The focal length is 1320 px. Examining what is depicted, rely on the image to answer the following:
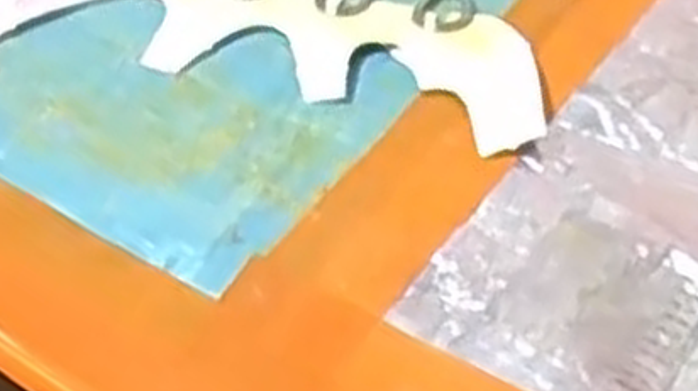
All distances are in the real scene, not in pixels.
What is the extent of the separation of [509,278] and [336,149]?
2.85 inches

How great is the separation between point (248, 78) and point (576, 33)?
10.6 centimetres

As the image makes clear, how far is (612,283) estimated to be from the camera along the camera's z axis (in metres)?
0.353

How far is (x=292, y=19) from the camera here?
446mm

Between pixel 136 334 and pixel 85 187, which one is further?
pixel 85 187

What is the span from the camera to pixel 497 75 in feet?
1.347

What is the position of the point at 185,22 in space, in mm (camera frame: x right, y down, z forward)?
(-56, -60, 451)

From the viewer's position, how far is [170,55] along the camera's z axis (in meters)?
0.441

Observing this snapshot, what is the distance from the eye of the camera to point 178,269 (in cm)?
37.1

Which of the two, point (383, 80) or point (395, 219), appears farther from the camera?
point (383, 80)

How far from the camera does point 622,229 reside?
36.7 cm

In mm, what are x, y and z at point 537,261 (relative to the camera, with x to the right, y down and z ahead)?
(51, 18, 362)

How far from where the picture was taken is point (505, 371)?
0.338 meters

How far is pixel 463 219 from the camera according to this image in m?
0.377

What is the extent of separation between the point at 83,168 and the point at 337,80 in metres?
0.085

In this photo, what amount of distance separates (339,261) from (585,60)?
107 mm

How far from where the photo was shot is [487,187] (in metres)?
0.384

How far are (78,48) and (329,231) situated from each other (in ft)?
0.418

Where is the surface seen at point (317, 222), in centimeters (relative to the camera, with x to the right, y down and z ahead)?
(-0.9, 0.8, 38.1)

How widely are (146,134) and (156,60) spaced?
37 mm

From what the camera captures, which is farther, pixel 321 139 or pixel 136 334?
pixel 321 139
